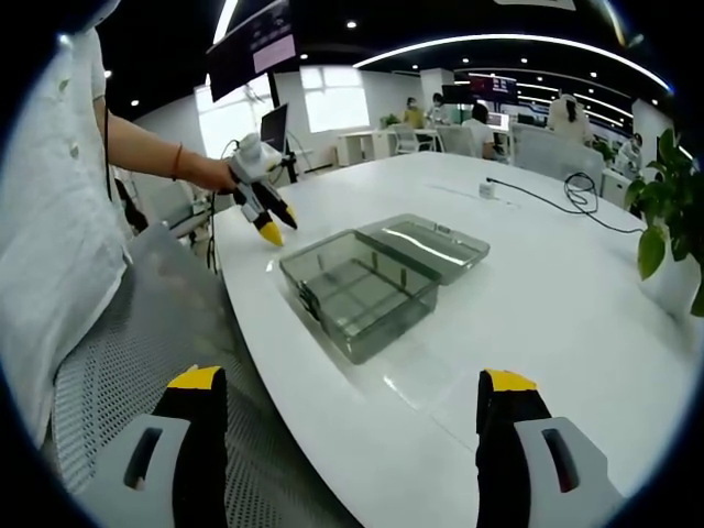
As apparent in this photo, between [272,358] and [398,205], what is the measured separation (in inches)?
16.83

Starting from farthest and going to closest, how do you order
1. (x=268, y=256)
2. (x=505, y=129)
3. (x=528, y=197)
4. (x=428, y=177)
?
(x=505, y=129), (x=428, y=177), (x=528, y=197), (x=268, y=256)

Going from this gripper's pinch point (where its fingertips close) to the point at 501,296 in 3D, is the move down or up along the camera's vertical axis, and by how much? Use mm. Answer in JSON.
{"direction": "up", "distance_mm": 28}

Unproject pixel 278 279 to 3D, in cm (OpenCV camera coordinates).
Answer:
(-11.2, 1.7, 33.9)

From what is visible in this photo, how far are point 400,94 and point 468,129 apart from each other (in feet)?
16.376

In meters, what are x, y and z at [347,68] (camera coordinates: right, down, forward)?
(-0.145, -4.876, 4.116)

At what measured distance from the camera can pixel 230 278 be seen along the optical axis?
36.1cm

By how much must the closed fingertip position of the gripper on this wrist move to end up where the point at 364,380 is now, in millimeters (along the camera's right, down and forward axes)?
(6, 38, 66)

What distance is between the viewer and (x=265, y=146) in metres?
0.346

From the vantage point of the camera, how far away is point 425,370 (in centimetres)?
19.0

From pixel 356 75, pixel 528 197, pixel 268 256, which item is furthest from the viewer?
pixel 356 75

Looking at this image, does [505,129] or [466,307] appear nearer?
[466,307]

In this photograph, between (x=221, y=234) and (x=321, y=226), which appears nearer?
(x=321, y=226)

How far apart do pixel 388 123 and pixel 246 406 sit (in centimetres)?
485.6

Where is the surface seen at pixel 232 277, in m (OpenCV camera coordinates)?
(-0.207, 0.016, 0.362)

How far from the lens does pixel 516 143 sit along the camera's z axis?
3.976ft

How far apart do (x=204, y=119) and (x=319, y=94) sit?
8.611ft

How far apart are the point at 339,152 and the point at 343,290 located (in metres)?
5.218

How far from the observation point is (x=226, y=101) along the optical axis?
3.316m

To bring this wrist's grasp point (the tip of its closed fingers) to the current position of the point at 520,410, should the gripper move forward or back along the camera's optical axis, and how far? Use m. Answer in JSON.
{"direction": "back", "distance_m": 0.071}

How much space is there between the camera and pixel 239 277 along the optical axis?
359mm

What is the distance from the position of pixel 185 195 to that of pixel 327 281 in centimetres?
293.9

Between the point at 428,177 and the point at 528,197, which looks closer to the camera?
the point at 528,197

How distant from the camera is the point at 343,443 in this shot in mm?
143

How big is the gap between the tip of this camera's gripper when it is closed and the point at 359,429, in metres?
0.071

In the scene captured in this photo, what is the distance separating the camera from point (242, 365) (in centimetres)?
22.1

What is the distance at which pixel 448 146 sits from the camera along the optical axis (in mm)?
1890
